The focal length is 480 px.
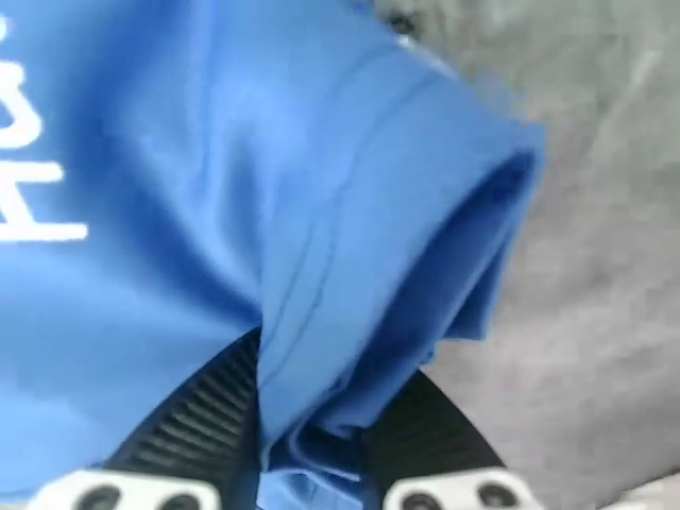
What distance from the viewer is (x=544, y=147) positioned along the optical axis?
0.086 metres

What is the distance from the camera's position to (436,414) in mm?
95

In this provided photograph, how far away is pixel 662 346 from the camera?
0.114 metres

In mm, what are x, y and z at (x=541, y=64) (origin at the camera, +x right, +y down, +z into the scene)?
(31, -31, 77)

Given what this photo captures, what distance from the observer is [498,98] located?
0.081 meters

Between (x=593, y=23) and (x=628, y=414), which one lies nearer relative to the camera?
(x=593, y=23)

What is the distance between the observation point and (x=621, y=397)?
12.8 centimetres

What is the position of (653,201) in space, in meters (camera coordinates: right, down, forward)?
(0.057, -0.010, 0.091)

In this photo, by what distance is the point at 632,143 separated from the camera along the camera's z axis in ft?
0.276

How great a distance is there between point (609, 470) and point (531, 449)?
0.086 ft

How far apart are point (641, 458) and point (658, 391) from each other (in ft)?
0.108

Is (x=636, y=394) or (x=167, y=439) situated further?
(x=636, y=394)

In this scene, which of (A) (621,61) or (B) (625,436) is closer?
(A) (621,61)

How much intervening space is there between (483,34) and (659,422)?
11.8cm

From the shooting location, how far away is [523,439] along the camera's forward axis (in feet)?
0.476

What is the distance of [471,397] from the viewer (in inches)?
5.33

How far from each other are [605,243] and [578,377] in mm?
44
